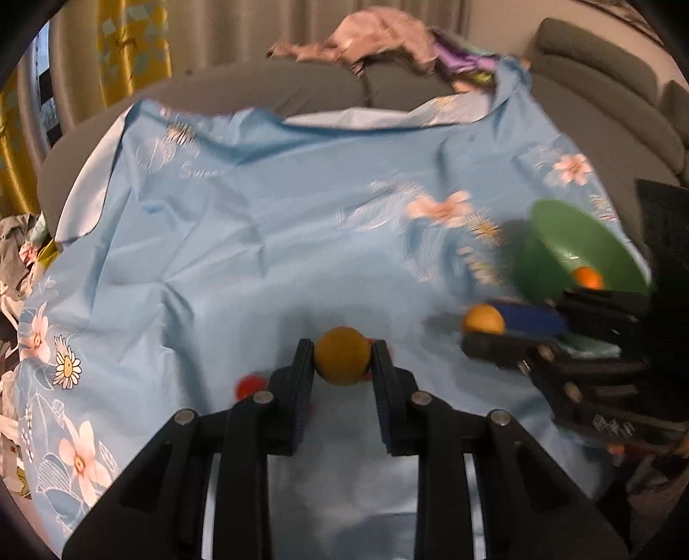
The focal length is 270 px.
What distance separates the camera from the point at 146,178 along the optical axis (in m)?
0.32

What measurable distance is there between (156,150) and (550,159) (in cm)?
90.0

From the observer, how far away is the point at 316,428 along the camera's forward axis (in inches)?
6.50

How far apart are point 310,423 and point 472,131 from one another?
66.0 cm

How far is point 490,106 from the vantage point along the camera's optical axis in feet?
1.59

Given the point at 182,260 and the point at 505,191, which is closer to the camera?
the point at 182,260

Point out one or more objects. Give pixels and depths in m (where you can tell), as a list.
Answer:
- grey sofa (301, 86): 0.416 m
- blue floral cloth (241, 241): 0.237 m
- round tan fruit (342, 361): 0.106 m
- pink garment (379, 38)

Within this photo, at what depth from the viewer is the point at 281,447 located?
65mm

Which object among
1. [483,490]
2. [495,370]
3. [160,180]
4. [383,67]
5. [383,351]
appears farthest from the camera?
[383,67]

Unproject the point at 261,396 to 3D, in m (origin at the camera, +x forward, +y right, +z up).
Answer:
(0.077, -0.027, -0.037)

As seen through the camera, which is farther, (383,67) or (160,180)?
(383,67)

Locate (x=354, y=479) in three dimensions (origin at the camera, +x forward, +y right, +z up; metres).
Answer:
(0.141, 0.005, -0.132)

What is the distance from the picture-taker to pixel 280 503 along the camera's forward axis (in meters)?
0.12

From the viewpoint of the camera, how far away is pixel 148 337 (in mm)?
165

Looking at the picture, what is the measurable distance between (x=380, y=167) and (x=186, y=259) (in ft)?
1.05

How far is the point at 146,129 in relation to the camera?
300 millimetres

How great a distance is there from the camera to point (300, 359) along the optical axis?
101 mm

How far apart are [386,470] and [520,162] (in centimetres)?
71.0
